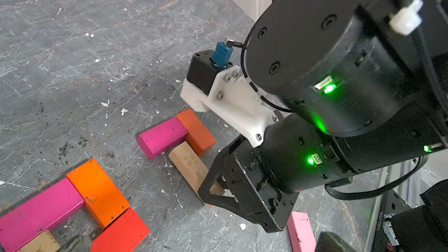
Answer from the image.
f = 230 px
Q: Longest side of the orange brick at (99, 193) — how long?
A: 5.8 cm.
Q: How far is the orange brick at (99, 193) from me, looking through this camera?
A: 21.8 cm.
Q: What's the distance from my viewpoint to the red brick at (117, 247)?
A: 19.9 cm.
Q: Please report the distance between the lens and the magenta brick at (37, 214).
A: 18.9 cm.
